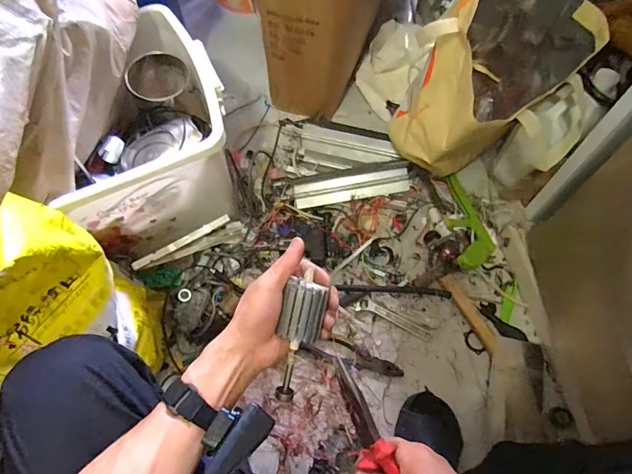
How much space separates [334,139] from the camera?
3.278ft

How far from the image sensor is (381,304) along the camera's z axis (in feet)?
2.725

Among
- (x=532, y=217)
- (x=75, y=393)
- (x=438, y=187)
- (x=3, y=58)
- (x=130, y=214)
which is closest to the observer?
(x=75, y=393)

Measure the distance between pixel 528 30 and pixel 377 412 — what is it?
74.2cm

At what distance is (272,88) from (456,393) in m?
0.841

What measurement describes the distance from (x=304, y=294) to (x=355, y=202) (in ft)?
1.740

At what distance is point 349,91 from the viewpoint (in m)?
1.098

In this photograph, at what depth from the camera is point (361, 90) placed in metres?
1.091

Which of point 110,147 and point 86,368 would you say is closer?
point 86,368

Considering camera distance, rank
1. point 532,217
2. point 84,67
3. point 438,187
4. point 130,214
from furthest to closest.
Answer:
point 438,187
point 532,217
point 130,214
point 84,67

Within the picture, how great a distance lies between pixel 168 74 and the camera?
0.852m

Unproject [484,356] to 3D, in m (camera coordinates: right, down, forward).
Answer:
(0.325, 0.231, 0.773)

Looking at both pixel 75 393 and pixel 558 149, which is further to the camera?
pixel 558 149

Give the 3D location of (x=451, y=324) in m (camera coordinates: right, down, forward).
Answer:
(0.274, 0.176, 0.808)

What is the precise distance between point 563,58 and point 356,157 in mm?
463

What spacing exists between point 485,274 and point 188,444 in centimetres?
69.8

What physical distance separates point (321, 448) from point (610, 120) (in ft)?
2.268

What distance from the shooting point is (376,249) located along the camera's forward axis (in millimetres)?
888

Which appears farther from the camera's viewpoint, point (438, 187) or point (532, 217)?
point (438, 187)

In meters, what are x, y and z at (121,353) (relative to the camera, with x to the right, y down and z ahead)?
(-0.210, 0.126, 0.433)

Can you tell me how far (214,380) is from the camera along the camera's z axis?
0.380 metres

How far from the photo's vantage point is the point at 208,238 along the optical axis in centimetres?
85.6

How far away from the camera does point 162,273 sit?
2.688 feet
